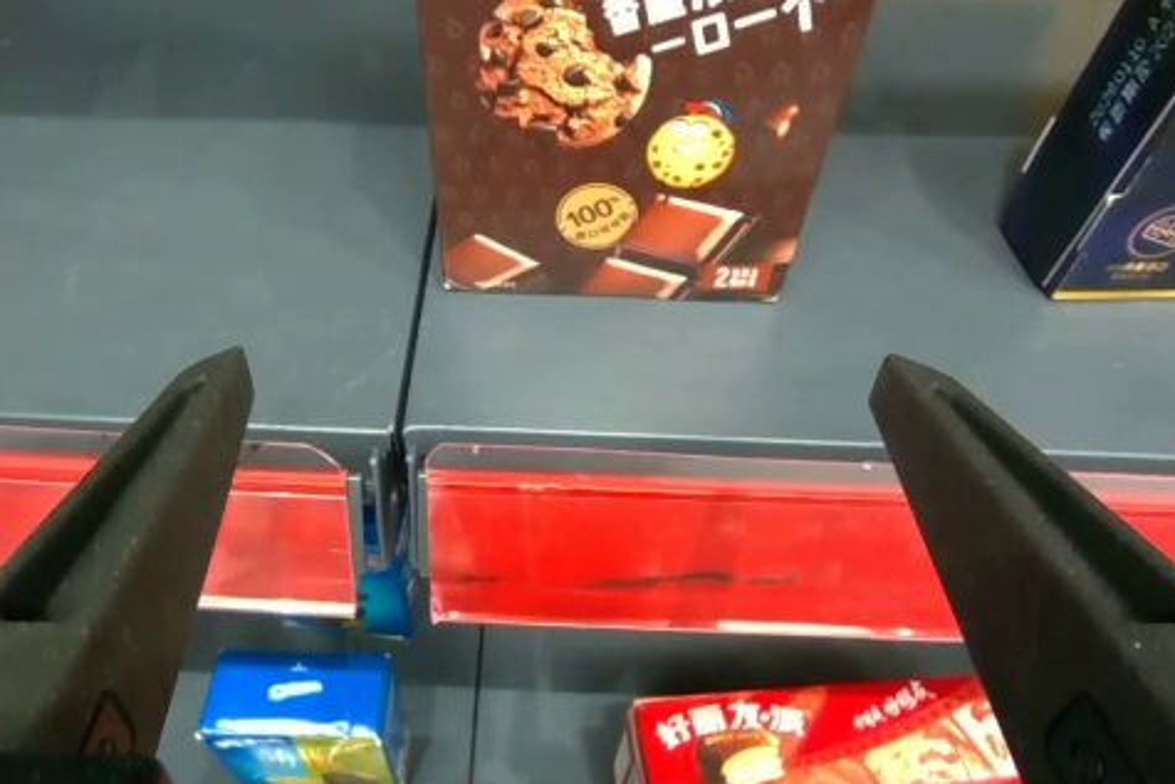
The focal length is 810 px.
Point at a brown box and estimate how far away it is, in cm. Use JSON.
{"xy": [639, 119], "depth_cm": 18.5}
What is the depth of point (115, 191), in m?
0.252
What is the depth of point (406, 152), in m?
0.264
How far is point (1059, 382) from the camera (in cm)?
20.1
